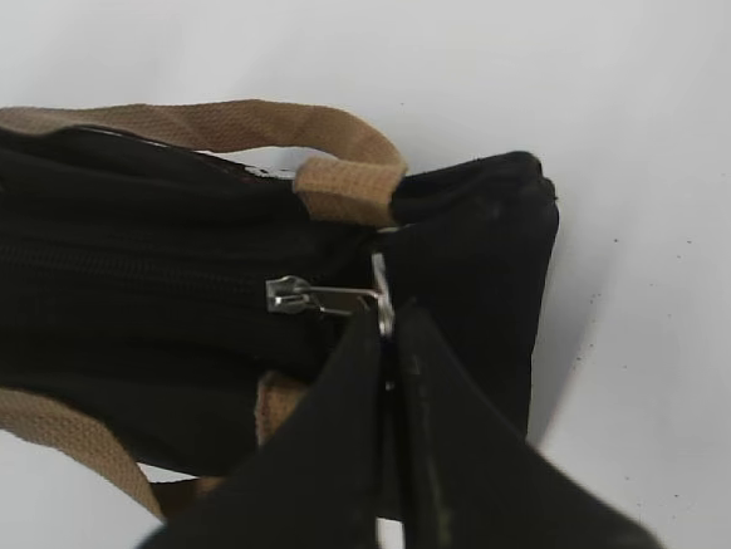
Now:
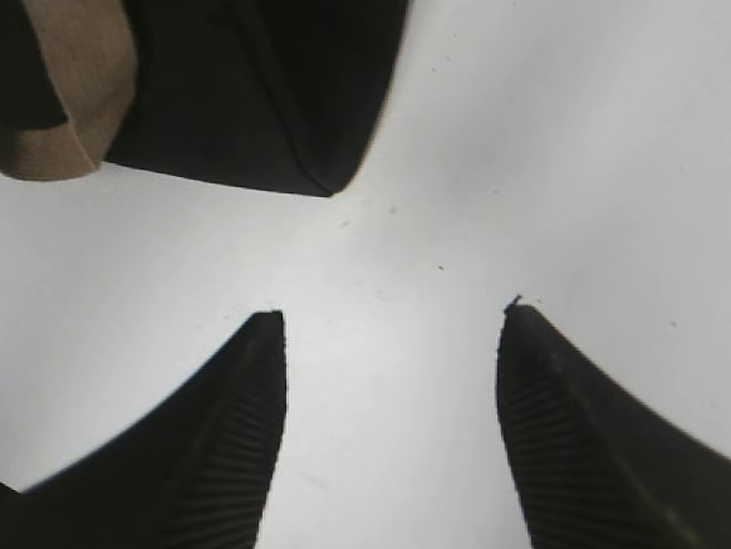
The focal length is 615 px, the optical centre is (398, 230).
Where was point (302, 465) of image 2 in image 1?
out of view
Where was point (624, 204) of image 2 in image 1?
out of view
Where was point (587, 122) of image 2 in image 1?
out of view
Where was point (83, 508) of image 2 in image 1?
on the gripper
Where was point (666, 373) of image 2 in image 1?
out of view
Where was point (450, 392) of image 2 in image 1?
out of view
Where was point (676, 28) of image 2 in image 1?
out of view
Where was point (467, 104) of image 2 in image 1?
[608, 383]
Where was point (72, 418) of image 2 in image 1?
out of view
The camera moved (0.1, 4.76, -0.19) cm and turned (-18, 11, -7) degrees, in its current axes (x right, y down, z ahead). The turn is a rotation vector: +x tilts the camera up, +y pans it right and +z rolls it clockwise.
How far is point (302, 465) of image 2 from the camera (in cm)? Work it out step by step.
Match in image 1: out of view, so can't triangulate
Estimated depth ≈ 32.9 cm
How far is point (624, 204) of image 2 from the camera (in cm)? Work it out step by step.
Match in image 1: out of view, so can't triangulate
Estimated depth ≈ 30.7 cm
